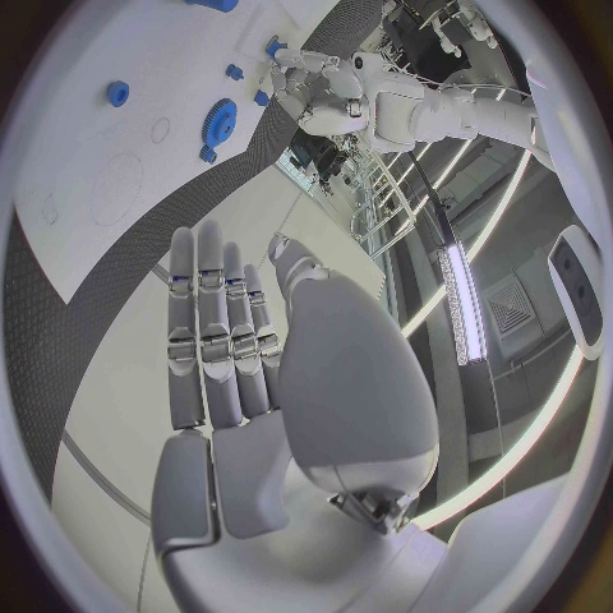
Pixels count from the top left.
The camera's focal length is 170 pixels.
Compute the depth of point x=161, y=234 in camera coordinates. Approx. 0.23 metres.
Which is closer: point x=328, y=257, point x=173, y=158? Point x=173, y=158.
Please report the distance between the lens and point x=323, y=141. Approx. 1.61 metres.
